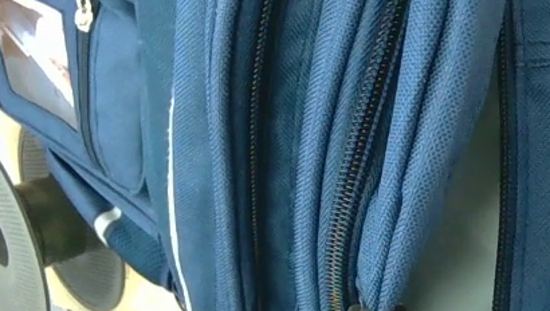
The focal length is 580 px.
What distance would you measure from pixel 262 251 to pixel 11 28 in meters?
0.28

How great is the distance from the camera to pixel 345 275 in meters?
0.14

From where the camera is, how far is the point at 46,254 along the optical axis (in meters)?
0.53

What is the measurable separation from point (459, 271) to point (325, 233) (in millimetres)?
45

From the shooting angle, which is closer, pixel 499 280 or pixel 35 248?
pixel 499 280

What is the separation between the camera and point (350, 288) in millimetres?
139

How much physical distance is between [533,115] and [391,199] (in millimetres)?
52

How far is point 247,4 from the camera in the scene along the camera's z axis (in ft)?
0.50

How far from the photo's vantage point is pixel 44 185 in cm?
54.0

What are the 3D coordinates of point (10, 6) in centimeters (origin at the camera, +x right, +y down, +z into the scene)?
(-15.2, -8.7, 38.0)

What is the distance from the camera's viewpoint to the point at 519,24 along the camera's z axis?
0.475 ft

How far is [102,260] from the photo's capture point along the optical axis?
1.821 ft

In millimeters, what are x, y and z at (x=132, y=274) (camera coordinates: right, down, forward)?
(-118, 102, 527)

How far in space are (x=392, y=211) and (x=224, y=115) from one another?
0.181 feet

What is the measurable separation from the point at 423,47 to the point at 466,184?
1.90 inches

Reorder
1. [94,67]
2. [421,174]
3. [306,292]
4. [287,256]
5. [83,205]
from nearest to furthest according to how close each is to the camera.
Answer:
[421,174] < [306,292] < [287,256] < [94,67] < [83,205]

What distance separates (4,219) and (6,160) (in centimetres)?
15.9

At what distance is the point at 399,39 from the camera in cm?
12.8

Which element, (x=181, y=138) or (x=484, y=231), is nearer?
(x=484, y=231)

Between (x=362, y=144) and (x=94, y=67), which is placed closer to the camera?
(x=362, y=144)

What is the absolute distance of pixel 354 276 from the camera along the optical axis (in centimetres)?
13.9

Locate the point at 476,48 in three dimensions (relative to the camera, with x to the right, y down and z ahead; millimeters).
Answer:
(43, -23, 118)

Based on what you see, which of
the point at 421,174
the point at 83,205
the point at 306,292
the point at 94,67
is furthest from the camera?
the point at 83,205
